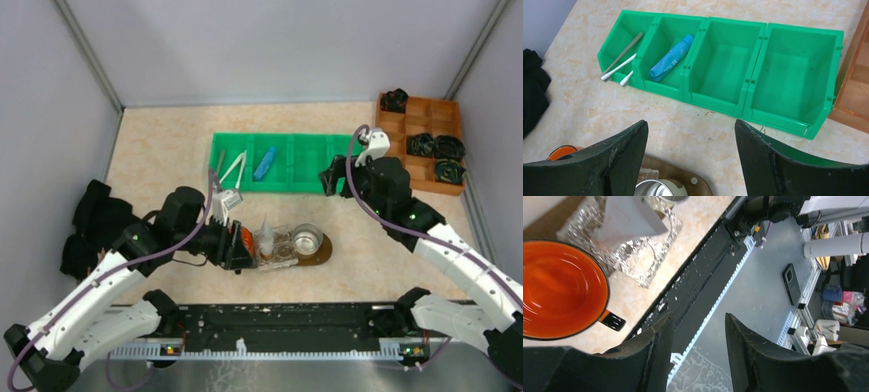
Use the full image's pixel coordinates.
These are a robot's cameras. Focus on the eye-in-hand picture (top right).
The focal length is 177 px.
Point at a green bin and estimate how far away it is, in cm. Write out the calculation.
Position in the image: (727, 104)
Edges: (709, 108), (734, 20)
Span in the image = sqrt((734 - 709)^2 + (108 - 20)^2) = 91 px
True span: about 18.2 cm
Distance from the camera = focal length * true span / span in the image = 177 * 18.2 / 91 = 35.4 cm
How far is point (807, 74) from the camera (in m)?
0.352
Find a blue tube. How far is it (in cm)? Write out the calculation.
Position in the image: (672, 57)
Edges: (651, 79), (693, 37)
Span in the image = sqrt((693 - 651)^2 + (79 - 37)^2) = 59 px
True span: about 14.4 cm
Distance from the camera = focal length * true span / span in the image = 177 * 14.4 / 59 = 43.2 cm
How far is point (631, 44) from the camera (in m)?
0.480
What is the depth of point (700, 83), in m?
0.397
